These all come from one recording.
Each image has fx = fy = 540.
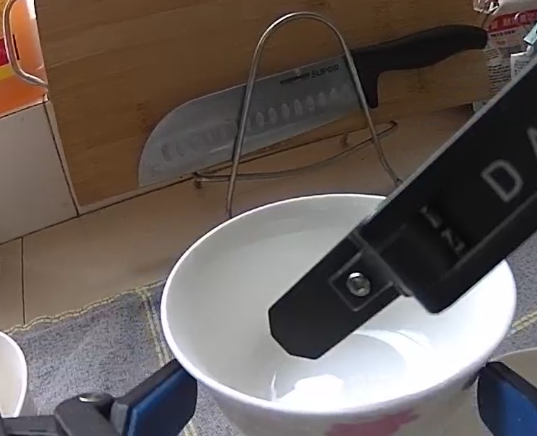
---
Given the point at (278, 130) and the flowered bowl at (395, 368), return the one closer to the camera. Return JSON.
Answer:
{"answer": "flowered bowl at (395, 368)"}
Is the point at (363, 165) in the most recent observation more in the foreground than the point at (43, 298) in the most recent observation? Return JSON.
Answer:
{"answer": false}
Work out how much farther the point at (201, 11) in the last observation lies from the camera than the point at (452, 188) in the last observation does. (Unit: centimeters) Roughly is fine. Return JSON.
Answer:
{"answer_cm": 28}
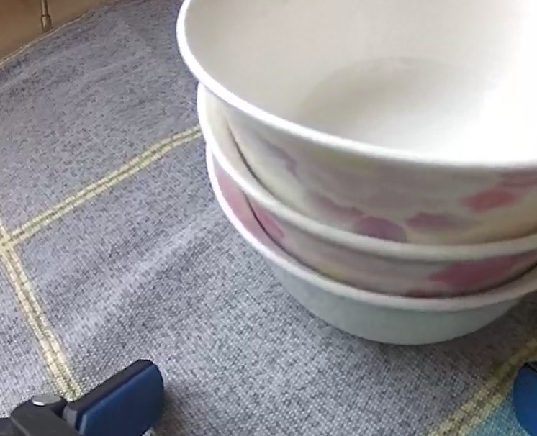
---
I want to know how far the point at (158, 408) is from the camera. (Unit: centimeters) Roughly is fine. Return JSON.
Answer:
{"answer_cm": 14}
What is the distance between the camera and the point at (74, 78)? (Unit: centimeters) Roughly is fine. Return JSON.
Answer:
{"answer_cm": 27}
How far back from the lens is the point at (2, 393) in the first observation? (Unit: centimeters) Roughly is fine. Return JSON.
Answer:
{"answer_cm": 26}
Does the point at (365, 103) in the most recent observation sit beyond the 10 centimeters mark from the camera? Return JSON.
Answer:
{"answer": true}
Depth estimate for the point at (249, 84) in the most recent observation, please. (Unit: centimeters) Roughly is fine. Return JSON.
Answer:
{"answer_cm": 14}
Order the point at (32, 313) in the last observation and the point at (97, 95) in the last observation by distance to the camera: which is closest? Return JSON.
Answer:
{"answer": "point at (32, 313) in the last observation"}
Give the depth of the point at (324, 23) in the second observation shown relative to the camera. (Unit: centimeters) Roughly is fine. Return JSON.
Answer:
{"answer_cm": 15}
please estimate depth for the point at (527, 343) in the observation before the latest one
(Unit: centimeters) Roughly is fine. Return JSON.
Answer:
{"answer_cm": 27}
